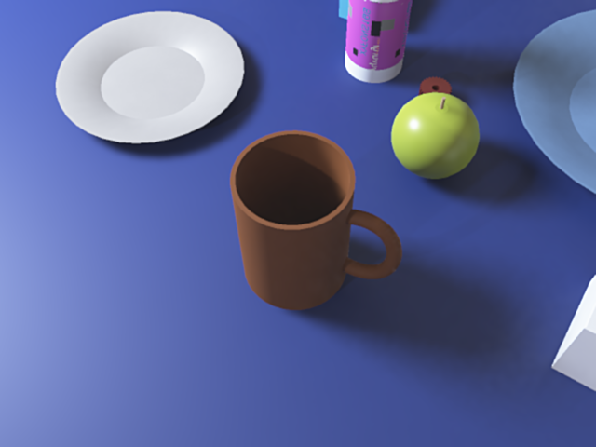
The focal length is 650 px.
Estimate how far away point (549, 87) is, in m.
0.56
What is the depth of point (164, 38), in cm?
60.5
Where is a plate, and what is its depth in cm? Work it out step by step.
Position in the image: (149, 76)
Opposite edges: (57, 95), (242, 58)
Apparent span = sqrt((242 - 57)^2 + (95 - 58)^2) = 189 px
Real span ≈ 16.2 cm
Distance = focal length * real span / apparent span = 650 * 16.2 / 189 = 55.7 cm
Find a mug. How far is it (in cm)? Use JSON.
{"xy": [298, 196], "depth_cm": 46.5}
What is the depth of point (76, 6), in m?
0.64
